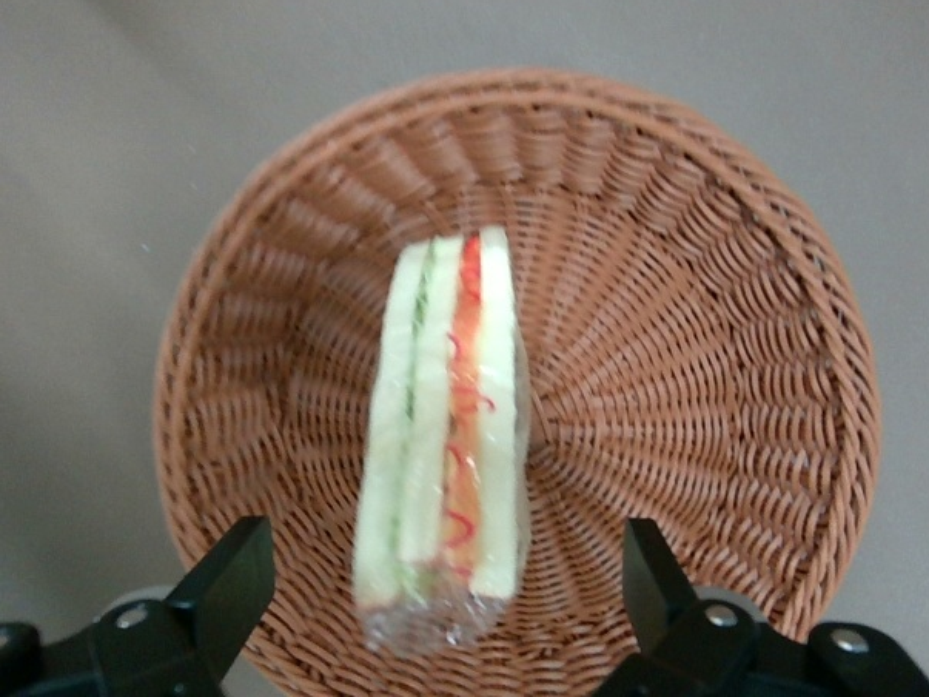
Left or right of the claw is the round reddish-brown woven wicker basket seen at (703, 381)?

right

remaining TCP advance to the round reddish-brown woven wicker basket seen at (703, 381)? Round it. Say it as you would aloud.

eleven centimetres

